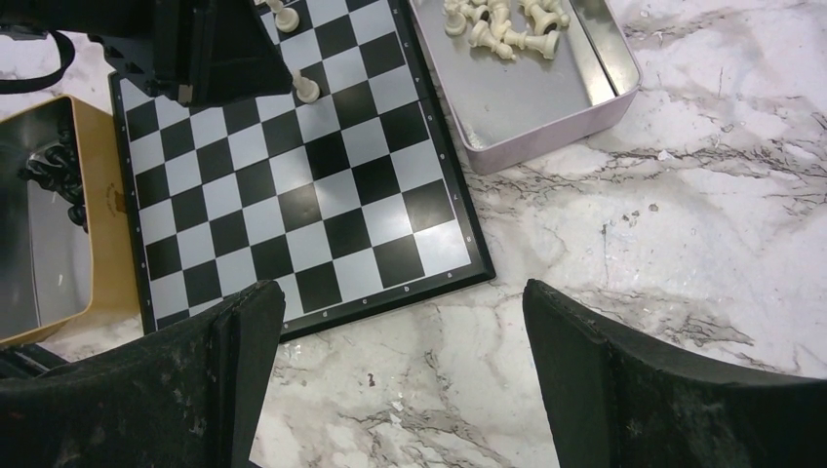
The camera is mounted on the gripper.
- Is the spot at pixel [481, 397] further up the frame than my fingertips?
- No.
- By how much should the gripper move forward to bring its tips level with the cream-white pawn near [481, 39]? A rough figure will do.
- Around 23 centimetres forward.
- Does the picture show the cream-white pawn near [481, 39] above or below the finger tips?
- The cream-white pawn near [481, 39] appears above the finger tips in the picture.
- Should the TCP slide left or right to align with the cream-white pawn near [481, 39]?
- I'm going with right.
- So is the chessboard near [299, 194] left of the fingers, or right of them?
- Left for the chessboard near [299, 194].
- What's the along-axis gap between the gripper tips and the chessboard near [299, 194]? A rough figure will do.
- About 15 centimetres, forward only.
